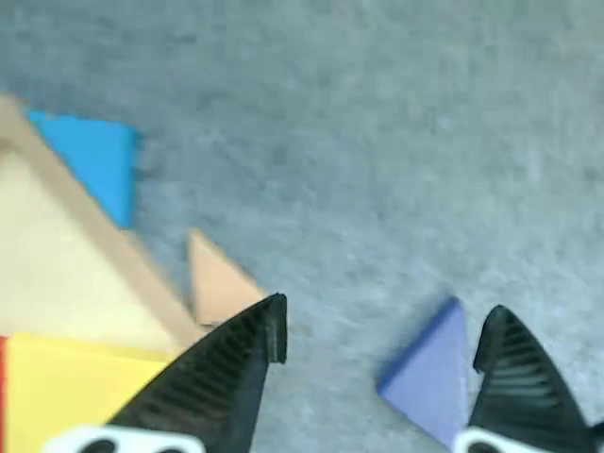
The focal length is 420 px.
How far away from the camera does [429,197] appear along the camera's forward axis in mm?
158

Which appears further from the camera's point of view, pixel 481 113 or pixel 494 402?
pixel 481 113

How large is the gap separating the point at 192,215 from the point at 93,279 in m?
0.045

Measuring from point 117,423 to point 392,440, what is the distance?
12.9cm

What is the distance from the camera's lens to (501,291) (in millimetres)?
164

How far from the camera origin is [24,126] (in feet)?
0.469

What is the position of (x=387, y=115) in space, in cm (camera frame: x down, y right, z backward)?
(-4.0, 2.6, -15.3)

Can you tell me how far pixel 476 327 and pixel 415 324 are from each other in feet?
0.077

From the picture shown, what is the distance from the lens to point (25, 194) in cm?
15.5

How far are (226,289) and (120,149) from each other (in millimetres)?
61

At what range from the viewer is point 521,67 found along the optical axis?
150 millimetres

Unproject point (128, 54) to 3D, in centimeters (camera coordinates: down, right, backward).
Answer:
(-6.0, -6.4, -14.9)

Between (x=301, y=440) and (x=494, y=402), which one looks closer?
(x=494, y=402)

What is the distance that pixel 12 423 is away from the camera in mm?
161

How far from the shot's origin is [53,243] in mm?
159

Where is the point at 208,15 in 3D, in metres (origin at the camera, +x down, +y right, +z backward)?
(-0.073, -0.036, -0.147)

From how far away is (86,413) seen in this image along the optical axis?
163 millimetres

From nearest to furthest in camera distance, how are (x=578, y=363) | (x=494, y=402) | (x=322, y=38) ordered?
(x=494, y=402)
(x=322, y=38)
(x=578, y=363)

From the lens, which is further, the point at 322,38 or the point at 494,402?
the point at 322,38

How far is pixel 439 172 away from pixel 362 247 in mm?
39

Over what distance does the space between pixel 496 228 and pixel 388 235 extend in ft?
0.133

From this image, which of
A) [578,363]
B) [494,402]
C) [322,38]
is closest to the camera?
[494,402]

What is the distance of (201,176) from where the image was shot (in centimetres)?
15.6
